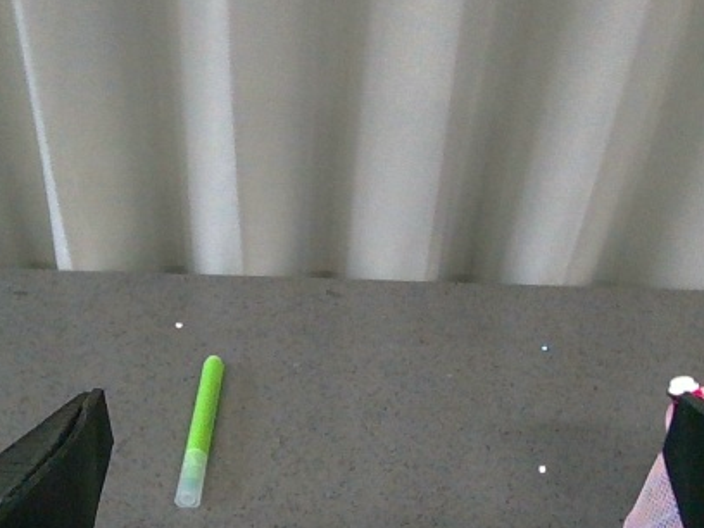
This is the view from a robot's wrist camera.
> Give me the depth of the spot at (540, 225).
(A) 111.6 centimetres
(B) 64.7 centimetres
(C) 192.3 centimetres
B
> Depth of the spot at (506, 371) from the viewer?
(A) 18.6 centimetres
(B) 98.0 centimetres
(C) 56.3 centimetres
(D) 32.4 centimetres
C
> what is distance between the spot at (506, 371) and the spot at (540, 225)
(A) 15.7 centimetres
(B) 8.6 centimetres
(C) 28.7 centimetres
A
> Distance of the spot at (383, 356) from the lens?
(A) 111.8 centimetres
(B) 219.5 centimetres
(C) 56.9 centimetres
C
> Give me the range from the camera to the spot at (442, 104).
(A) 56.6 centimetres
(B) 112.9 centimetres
A
